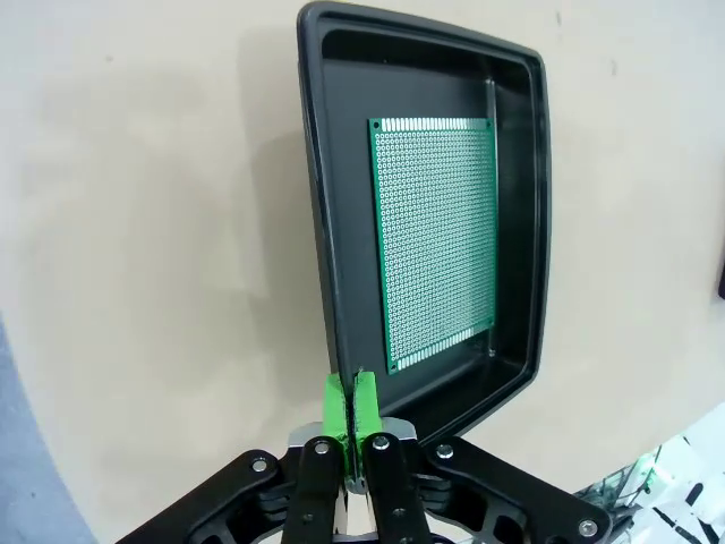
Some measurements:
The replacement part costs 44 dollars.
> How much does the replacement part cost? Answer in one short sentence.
The replacement part costs 44 dollars.
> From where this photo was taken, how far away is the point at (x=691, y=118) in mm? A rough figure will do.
254 mm
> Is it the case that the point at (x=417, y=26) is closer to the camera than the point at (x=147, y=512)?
Yes
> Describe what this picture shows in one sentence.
A gripper with green fingertips holds the edge of a black tray with a green perforated circuit board inside it, on a pale surface.
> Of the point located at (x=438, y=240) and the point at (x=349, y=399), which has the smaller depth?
The point at (x=349, y=399)
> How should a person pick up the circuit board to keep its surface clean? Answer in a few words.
Hold it by the edges.
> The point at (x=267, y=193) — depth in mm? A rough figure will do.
182 mm
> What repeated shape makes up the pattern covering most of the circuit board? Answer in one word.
Circles
